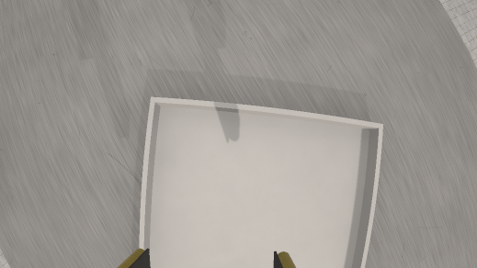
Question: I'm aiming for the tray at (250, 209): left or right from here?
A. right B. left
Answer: A. right

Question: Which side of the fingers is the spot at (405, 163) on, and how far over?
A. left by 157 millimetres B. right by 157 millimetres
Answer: B. right by 157 millimetres

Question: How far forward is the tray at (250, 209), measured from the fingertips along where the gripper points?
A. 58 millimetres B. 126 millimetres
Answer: A. 58 millimetres

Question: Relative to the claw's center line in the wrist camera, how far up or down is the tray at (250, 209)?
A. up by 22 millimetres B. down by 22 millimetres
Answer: A. up by 22 millimetres

